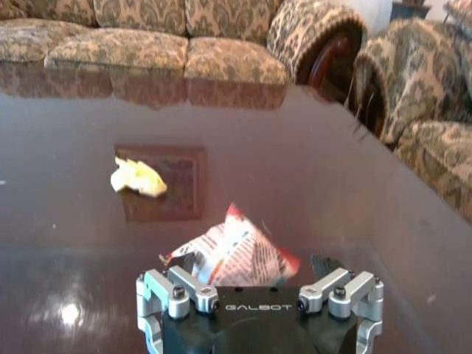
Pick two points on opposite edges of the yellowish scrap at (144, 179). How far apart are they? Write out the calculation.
True size ≈ 8.1 cm
Edge pixels: (112, 173), (165, 183)
Size in the image = √((165 - 112)² + (183 - 173)²) = 54 px
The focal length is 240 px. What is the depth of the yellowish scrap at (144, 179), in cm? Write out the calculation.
Depth = focal length × true size / size in the image = 240 × 8.1 / 54 = 36.0 cm
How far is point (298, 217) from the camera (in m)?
0.35
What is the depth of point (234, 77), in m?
1.11
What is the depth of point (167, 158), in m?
0.42
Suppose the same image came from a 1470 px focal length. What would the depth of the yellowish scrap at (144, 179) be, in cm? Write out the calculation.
Depth = focal length × true size / size in the image = 1470 × 8.1 / 54 = 220.5 cm
